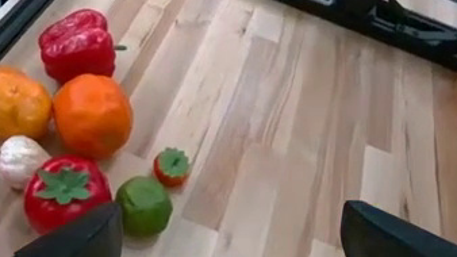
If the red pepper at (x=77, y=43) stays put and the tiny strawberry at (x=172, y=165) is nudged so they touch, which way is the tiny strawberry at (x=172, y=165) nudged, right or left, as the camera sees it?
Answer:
left
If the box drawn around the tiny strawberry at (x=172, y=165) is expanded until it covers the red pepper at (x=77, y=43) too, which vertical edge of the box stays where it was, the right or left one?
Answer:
right
